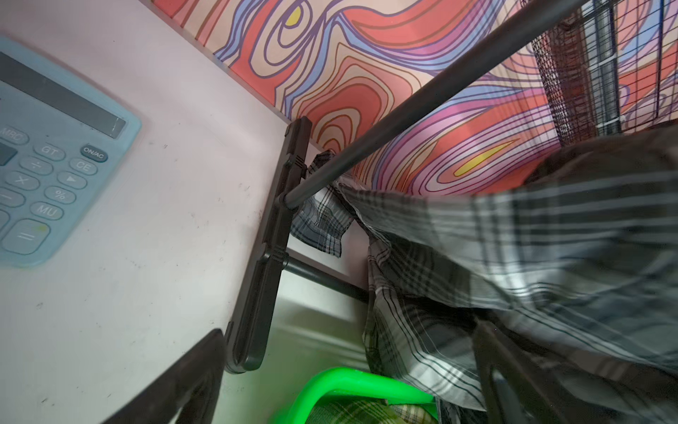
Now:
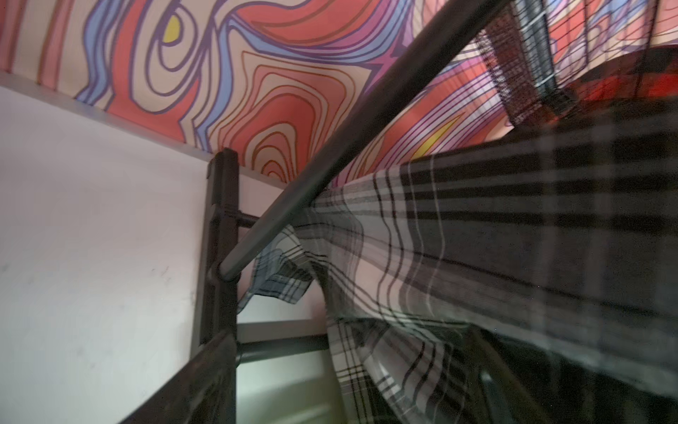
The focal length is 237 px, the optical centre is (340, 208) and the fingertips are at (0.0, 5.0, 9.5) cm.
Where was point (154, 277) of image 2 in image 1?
[239, 190]
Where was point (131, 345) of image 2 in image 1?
[219, 225]
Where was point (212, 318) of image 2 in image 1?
[273, 230]
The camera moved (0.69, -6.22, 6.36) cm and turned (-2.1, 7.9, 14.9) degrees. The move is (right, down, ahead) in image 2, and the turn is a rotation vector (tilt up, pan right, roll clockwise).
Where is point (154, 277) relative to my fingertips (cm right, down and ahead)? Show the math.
Same point in image 1: (239, 190)
Lens distortion: small, but non-square pixels can throw off triangulation
Estimated depth ≈ 25.1 cm
Right of the camera ≈ -19.7 cm
Down from the camera ≈ 6.9 cm
From the fingertips = (right, down, depth) - fingertips = (-19.7, 6.9, 25.1) - (0.0, 5.0, 9.5) = (-19.7, 1.9, 15.6) cm
If I closed now, would that point be between the fingertips? no
